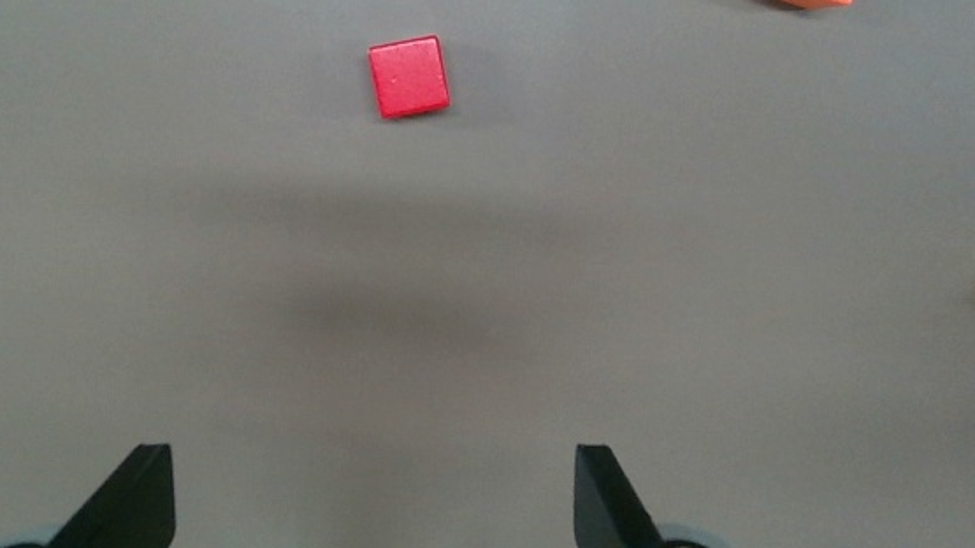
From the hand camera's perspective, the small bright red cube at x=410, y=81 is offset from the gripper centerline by 12 centimetres up.
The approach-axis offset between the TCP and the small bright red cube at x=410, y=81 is 32 centimetres.
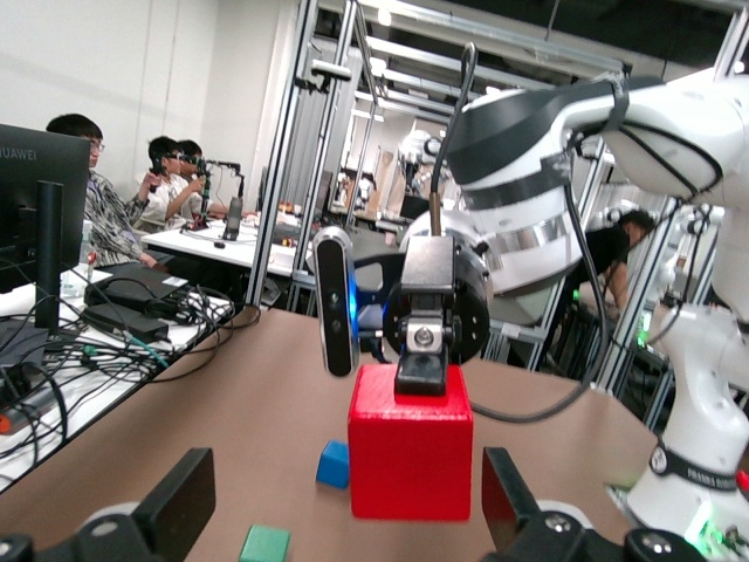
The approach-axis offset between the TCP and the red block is 5 centimetres.
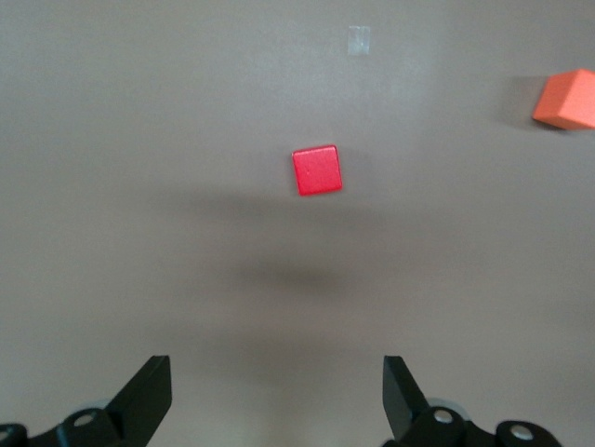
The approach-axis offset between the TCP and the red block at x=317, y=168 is 24 centimetres.
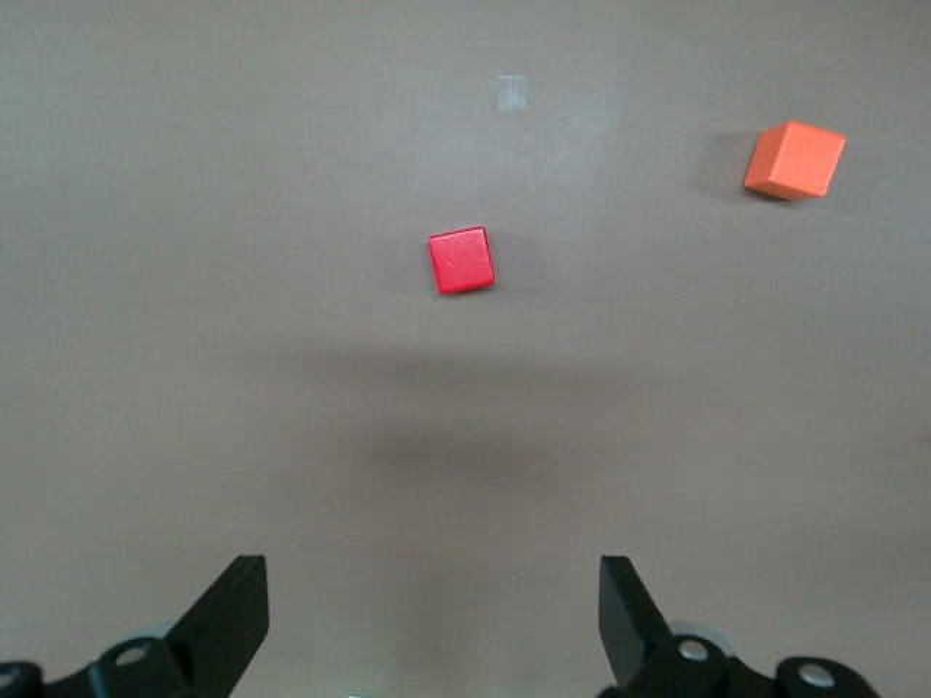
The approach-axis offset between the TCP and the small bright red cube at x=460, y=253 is 32 centimetres.
